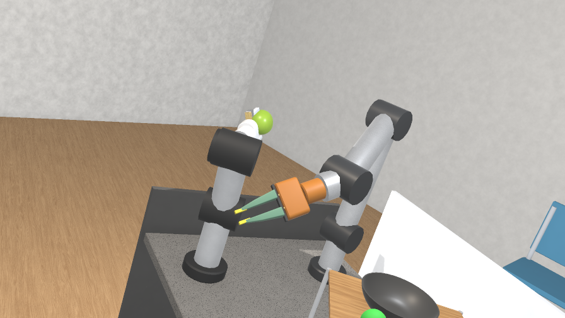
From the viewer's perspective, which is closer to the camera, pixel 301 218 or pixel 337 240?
pixel 337 240

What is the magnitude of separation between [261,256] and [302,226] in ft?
0.796

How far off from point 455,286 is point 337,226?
461 millimetres

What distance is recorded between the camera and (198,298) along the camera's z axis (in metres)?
1.332

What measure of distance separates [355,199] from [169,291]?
1.750ft

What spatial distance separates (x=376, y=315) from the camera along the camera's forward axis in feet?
3.445

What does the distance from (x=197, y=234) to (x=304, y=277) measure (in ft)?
1.204

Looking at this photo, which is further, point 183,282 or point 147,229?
point 147,229

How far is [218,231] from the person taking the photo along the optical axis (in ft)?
4.546

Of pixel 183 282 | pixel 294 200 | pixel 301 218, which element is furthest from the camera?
pixel 301 218

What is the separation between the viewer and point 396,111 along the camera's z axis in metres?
1.481

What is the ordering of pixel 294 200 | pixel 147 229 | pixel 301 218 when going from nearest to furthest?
pixel 294 200 < pixel 147 229 < pixel 301 218

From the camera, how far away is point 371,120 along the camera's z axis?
1521mm

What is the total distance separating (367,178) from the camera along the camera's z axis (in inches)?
50.37

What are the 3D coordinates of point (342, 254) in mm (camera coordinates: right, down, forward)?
(185, 297, 1609)

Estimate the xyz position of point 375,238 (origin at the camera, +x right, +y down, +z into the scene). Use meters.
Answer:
(0.366, 0.311, 2.040)

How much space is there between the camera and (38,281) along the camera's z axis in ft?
7.487

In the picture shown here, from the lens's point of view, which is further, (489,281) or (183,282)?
(489,281)

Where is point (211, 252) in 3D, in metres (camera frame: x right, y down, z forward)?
(-0.192, 0.252, 1.404)

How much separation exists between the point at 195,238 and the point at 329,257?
0.424 m

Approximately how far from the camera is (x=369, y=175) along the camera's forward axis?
1.282 m

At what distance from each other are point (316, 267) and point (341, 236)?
0.136 metres

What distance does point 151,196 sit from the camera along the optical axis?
1.523 m
